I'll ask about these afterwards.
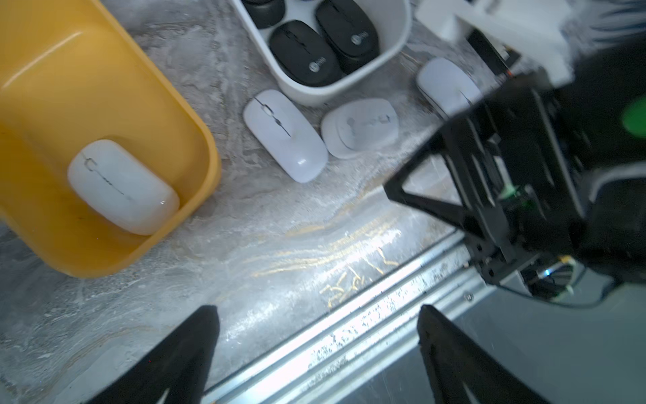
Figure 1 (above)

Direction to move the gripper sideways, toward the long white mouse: right.
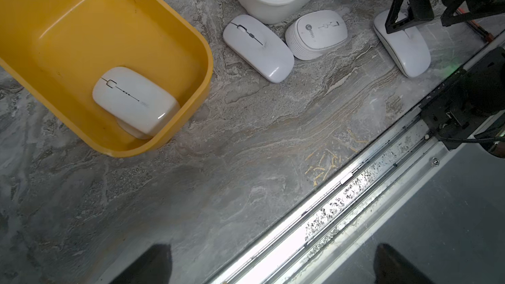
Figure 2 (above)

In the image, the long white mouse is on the left.
